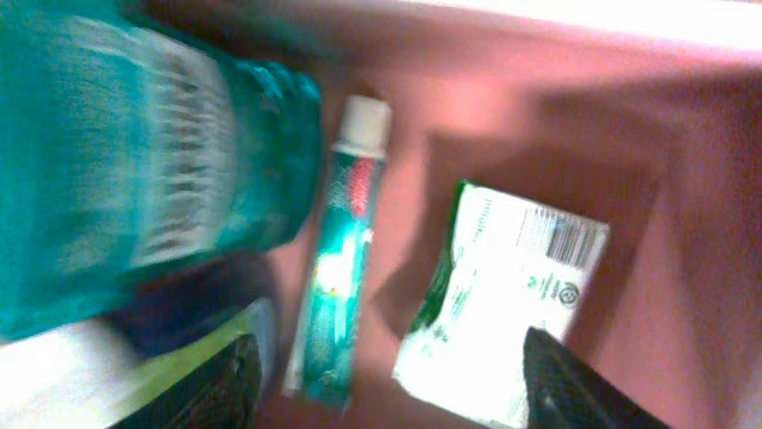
Query: If the hand keeps moving straight where it points, how far until the fingertips are level with the teal Listerine bottle located at (160,131) in centimetres? Roughly is fine. Use a full sentence.
Result: Moving straight along its axis, the tool tip reaches the level of the teal Listerine bottle located at (160,131) after 2 cm.
Query: In its own camera frame, must the tool tip rise or drop to point straight at the small toothpaste tube located at (318,371)? Use a full sentence.
Result: For the fingers to point right at the small toothpaste tube located at (318,371), the wrist-cam view says move down.
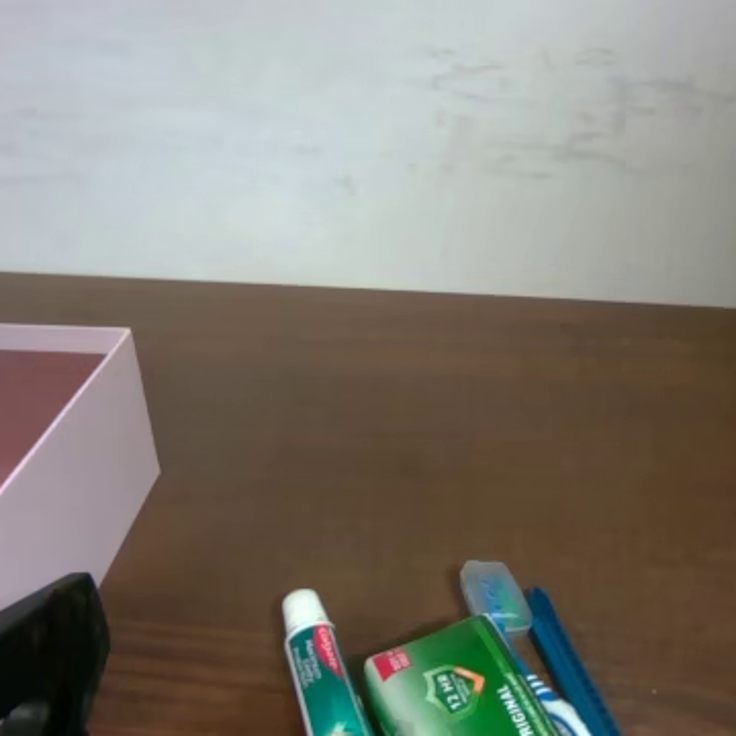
Query: If the hand keeps moving straight where it points, how far until the fingertips are level with the green packet in centimetres? Roughly is fine. Use a full sentence.
Result: Moving straight along its axis, the tool tip reaches the level of the green packet after 10 cm.
Query: In its own camera frame, must the tool tip rise or drop to point straight at the green packet? Use a full sentence.
Result: For the fingers to point right at the green packet, the wrist-cam view says move down.
